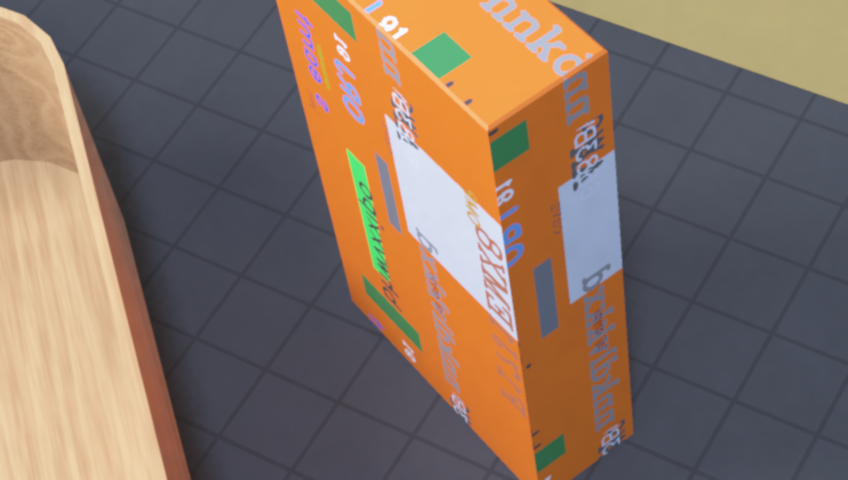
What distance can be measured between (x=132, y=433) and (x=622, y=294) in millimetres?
167

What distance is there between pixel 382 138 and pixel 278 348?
0.436 ft

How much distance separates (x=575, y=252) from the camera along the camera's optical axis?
0.525 metres

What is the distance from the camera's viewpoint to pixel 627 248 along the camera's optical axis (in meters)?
0.654

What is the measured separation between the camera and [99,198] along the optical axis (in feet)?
1.965

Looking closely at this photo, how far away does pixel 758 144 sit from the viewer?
67.2 centimetres

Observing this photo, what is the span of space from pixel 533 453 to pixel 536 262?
3.34 inches

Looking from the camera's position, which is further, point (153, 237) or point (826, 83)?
point (826, 83)

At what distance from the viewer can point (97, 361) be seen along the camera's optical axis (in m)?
0.648

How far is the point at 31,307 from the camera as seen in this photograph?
2.175ft

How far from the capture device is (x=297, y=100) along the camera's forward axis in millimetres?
706

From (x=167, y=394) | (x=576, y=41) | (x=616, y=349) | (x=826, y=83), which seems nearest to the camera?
(x=576, y=41)

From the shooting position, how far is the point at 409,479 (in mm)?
613

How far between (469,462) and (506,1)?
0.577ft

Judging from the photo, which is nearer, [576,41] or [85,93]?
[576,41]

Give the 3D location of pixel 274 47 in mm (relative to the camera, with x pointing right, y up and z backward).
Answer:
(-52, 67, -721)

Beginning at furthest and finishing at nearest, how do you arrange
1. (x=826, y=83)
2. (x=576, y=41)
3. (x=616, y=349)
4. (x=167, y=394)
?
(x=826, y=83) → (x=167, y=394) → (x=616, y=349) → (x=576, y=41)

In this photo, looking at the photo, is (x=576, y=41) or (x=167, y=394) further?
(x=167, y=394)

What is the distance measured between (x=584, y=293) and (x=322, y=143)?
0.298ft

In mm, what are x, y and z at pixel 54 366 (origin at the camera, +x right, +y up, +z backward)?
(-115, -40, -648)

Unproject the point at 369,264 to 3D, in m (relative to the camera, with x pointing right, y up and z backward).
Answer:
(-0.016, -0.007, -0.612)

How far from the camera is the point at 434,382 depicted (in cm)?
62.6

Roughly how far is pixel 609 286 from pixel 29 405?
0.199 meters
